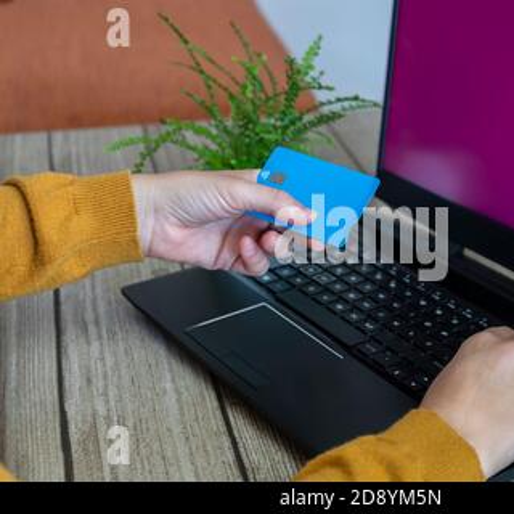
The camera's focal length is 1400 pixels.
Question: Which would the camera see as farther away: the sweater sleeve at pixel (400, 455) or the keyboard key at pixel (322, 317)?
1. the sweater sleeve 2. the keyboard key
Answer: 2. the keyboard key

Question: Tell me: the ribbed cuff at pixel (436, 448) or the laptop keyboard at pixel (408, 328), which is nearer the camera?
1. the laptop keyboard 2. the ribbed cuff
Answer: 2. the ribbed cuff

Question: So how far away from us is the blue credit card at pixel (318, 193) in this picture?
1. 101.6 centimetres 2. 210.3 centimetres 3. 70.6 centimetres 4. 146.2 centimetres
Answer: 1. 101.6 centimetres

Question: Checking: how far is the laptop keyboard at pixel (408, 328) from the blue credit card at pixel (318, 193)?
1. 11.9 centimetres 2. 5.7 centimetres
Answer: 1. 11.9 centimetres

